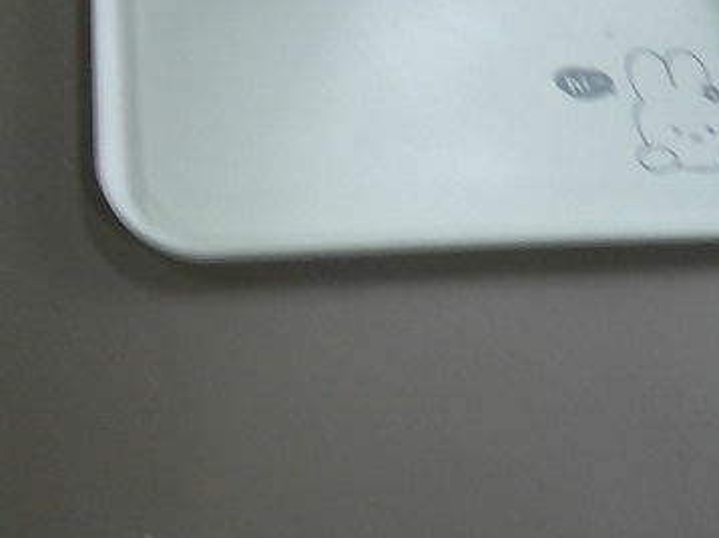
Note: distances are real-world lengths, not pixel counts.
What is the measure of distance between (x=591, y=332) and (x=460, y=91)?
0.11 metres

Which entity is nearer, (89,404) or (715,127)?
(89,404)

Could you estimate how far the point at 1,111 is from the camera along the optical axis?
337 mm

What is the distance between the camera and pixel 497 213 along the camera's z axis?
14.22 inches

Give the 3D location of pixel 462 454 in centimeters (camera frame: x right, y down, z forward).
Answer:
(3.5, 6.2, 31.8)

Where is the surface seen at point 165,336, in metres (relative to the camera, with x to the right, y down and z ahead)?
(-0.064, 0.022, 0.315)

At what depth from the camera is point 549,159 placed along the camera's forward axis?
1.240ft

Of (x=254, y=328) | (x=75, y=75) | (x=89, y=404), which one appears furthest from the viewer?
(x=75, y=75)

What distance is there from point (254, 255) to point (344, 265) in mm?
34

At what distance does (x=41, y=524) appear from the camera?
0.934 ft

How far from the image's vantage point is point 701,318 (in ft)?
1.18

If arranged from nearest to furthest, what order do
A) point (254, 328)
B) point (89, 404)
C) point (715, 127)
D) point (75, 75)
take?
point (89, 404) → point (254, 328) → point (75, 75) → point (715, 127)

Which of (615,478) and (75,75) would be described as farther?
(75,75)

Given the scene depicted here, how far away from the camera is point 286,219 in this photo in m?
0.34

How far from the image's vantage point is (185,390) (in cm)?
30.9

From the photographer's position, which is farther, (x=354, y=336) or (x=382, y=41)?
(x=382, y=41)

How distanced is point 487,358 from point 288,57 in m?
0.14

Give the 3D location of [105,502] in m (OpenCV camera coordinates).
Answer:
(-0.075, 0.069, 0.290)

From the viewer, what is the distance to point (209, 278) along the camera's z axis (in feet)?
1.07

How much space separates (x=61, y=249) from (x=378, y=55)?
0.15m

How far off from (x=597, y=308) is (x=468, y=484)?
0.09 meters

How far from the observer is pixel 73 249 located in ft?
1.05

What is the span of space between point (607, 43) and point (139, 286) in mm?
234
